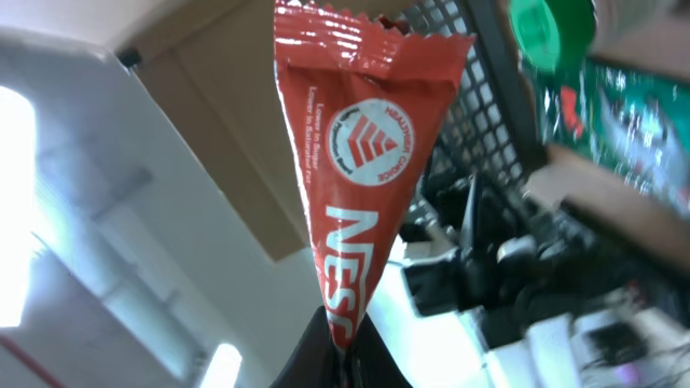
(1) Can you tell how far the spot at 257,332 is from the camera? Use meters.
Solution: 2.98 m.
(2) Depth to the spot at 477,333, please. Use meters.
Solution: 0.45 m.
(3) dist the spot at 257,332 to the spot at 152,178? Use meters.
Solution: 1.52 m.
(4) Where along the depth axis is the spot at 585,183, counting from the camera? Use meters.
Solution: 0.48 m.
(5) What's the depth to the spot at 96,128? Use meters.
Solution: 2.38 m.
(6) Based on this photo, what's the distance between the spot at 295,252 and the spot at 585,183? Use meters.
Solution: 0.85 m.
